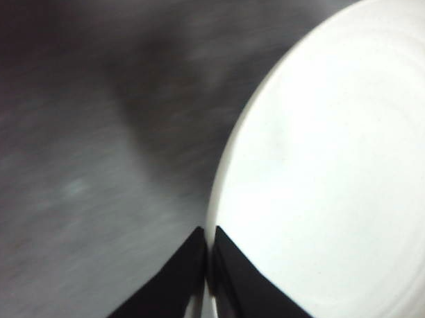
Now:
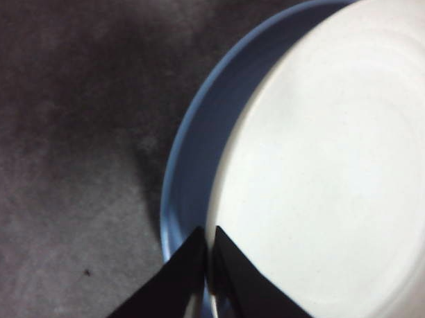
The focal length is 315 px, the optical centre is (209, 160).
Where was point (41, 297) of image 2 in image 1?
[168, 201]
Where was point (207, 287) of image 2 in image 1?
on the gripper
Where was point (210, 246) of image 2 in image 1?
on the gripper
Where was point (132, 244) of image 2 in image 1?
hidden
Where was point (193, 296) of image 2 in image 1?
on the gripper
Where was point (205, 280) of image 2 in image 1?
on the gripper
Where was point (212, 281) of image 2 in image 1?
on the gripper
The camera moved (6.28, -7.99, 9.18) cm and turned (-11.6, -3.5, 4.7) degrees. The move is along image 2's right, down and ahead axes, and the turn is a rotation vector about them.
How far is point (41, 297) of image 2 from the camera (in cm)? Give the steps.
In image 1: (168, 201)
Lens distortion: small
Without the rotation = (168, 201) rotated by (11.6, 3.5, -4.7) degrees = (189, 139)
Shift in y = 139 - 297 = -158 px
Pixels from centre = 139 - 160 = -21 px
Depth = (focal length * move down - pixels from centre * move ahead) / shift = (315 * (-7.99) - (-21) * 9.18) / (-158) = (-2516.85 - (-192.78)) / (-158) = -2324.07 / (-158) = 14.7 cm
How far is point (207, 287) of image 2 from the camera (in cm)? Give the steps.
In image 1: it moves with the camera, so can't triangulate
Estimated depth ≈ 10.4 cm
